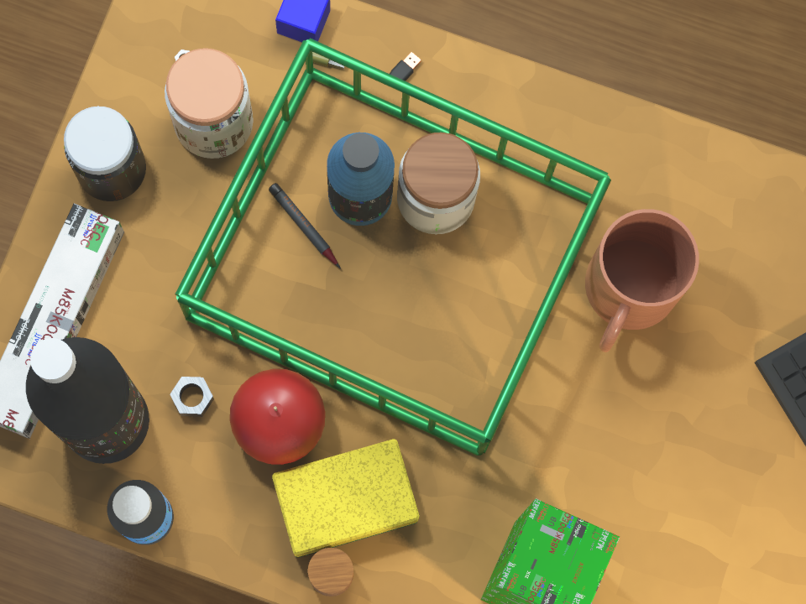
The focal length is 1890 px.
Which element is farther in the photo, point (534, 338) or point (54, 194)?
point (54, 194)

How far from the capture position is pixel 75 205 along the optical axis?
1.650 meters

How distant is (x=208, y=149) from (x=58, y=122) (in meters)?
0.990

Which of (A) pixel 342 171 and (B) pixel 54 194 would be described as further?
(B) pixel 54 194

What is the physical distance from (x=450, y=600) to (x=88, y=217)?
0.456m

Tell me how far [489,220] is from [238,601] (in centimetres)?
95.3

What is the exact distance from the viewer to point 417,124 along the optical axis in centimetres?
170.3

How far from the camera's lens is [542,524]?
1444 millimetres

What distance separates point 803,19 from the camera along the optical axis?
104.81 inches

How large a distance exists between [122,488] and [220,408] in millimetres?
154

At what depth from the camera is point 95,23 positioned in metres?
2.635

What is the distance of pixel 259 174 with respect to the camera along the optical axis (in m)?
1.688

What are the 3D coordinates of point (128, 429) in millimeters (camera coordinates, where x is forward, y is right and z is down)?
(1555, -225, 104)

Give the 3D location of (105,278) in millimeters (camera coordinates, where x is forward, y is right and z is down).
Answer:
(1676, -264, -20)

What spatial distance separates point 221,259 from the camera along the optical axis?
5.491 ft

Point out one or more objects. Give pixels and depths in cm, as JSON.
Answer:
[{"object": "cylinder", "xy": [331, 571], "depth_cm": 158.5}, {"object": "sponge", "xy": [346, 497], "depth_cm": 160.7}]

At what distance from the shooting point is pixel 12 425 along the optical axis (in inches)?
63.33
